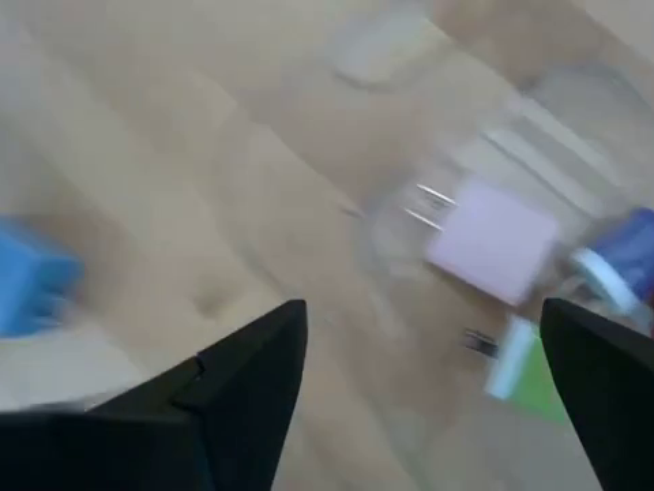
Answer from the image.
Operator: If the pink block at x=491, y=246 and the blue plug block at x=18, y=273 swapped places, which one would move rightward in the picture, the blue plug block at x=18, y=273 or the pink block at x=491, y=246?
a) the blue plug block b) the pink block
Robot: a) the blue plug block
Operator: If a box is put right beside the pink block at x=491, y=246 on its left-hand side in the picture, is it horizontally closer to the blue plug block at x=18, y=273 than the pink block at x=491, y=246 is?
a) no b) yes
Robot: b) yes
